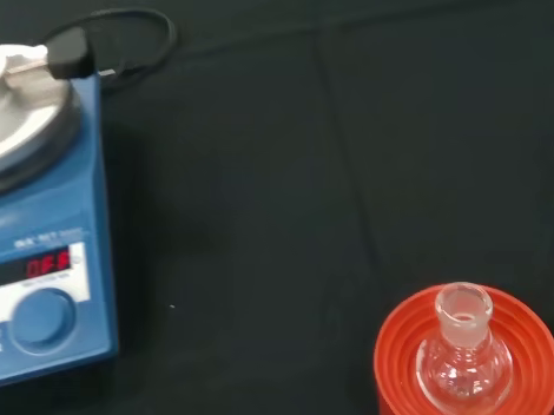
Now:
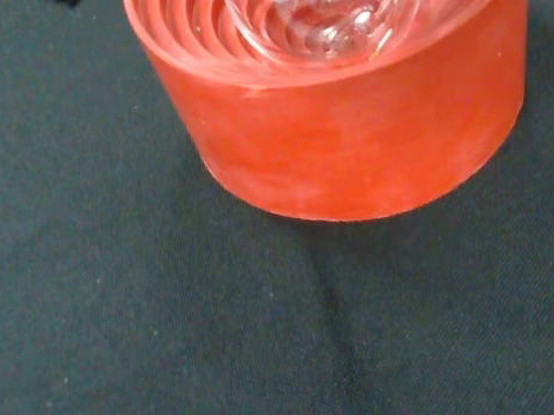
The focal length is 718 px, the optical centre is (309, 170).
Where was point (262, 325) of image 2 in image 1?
out of view
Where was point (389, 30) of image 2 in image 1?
[491, 408]
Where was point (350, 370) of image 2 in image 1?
out of view
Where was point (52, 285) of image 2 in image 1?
out of view
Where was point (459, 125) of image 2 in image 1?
out of view
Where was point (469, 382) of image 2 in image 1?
out of view
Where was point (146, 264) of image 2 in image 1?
out of view
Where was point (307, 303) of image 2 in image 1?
out of view
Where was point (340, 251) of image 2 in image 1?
out of view
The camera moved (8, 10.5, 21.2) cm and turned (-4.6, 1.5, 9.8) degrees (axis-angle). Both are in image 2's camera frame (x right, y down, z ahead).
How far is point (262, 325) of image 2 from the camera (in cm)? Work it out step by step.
Same point in image 1: out of view, so can't triangulate
Depth ≈ 16.4 cm
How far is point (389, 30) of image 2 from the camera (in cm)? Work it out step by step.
Same point in image 1: (491, 408)
Lens distortion: small
Corrected for the turn = (491, 408) rotated by (4.6, -1.5, -9.8) degrees = (499, 313)
Disparity in y = 313 - 30 = 283 px
Pixels from centre = 313 - 170 = 143 px
Depth = (focal length * move down - pixels from centre * move ahead) / disparity = (718 * 10.5 - 143 * 21.2) / 283 = (7539 - 3031.6) / 283 = 4507.4 / 283 = 15.9 cm
